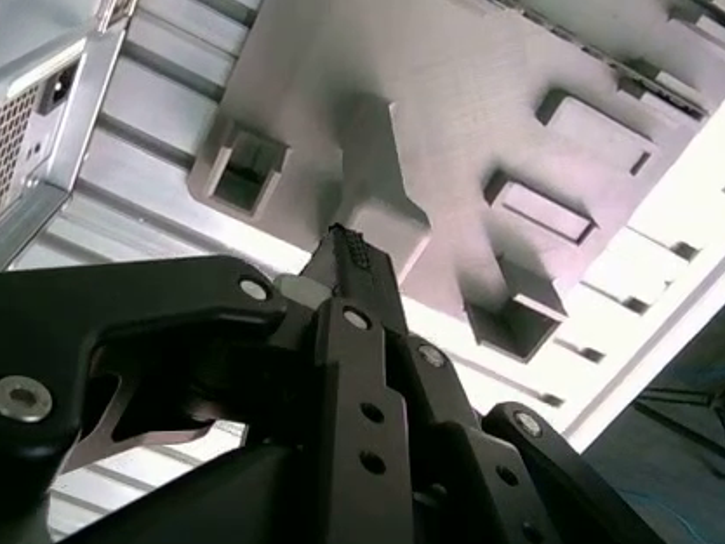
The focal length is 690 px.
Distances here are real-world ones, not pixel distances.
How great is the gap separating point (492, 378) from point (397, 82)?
0.20 metres

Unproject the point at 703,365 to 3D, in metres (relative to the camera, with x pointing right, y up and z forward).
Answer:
(0.649, -0.181, 1.365)

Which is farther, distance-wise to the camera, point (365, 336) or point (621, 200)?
point (621, 200)

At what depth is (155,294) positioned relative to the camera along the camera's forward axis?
0.10m

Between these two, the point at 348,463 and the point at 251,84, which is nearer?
the point at 348,463

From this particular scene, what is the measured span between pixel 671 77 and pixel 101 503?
1.449 ft

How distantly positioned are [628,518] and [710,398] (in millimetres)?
1405

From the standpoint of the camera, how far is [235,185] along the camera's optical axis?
13.35 inches

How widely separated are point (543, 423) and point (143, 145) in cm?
28.7

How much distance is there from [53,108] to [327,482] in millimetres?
277

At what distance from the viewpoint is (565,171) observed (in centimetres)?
36.5

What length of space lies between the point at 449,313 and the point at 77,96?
0.23 metres

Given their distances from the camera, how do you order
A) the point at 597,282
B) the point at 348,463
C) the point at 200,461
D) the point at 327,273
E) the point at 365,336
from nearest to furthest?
the point at 348,463
the point at 365,336
the point at 327,273
the point at 597,282
the point at 200,461

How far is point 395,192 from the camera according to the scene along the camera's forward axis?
23.5 centimetres

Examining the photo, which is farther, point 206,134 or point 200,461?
point 200,461

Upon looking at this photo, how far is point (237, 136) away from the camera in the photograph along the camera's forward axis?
0.34 m

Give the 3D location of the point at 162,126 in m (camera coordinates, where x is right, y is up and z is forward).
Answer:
(-0.103, 0.075, 0.352)

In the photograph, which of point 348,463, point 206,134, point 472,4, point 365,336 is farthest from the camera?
point 206,134

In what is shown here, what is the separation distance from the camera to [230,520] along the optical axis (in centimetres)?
7.4

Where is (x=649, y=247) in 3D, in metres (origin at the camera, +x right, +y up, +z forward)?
(0.158, 0.013, 0.396)

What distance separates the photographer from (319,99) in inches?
13.49

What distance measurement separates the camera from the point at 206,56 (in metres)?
0.34

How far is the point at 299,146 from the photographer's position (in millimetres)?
354
